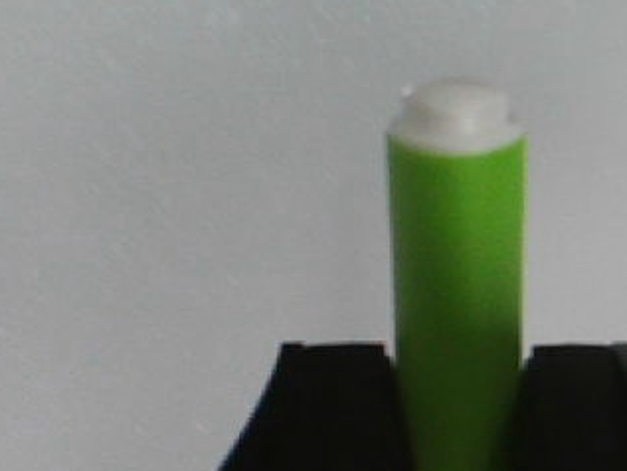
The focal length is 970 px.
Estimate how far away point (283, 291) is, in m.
0.29
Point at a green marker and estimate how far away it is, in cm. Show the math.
Position in the image: (455, 143)
Opposite edges: (398, 369), (519, 369)
Apparent span = 519 − 398 = 121 px
Actual span ≈ 1.3 cm
Depth = focal length × actual span ÷ apparent span = 970 × 1.3 ÷ 121 = 10.4 cm
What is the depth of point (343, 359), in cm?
11.0
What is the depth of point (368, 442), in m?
0.10
